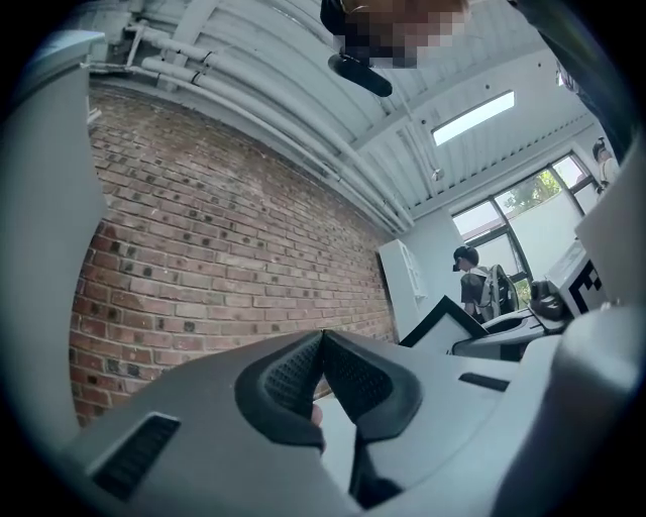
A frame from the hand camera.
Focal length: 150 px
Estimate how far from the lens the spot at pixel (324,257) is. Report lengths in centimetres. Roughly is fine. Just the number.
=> 117
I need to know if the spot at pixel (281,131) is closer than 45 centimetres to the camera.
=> no
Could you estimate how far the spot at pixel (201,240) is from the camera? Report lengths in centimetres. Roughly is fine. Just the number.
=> 59
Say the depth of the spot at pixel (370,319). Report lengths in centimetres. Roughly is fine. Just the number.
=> 131
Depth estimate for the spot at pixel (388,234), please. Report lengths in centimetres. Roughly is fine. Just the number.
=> 275
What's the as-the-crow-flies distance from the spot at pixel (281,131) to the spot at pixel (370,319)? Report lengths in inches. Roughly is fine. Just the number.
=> 73
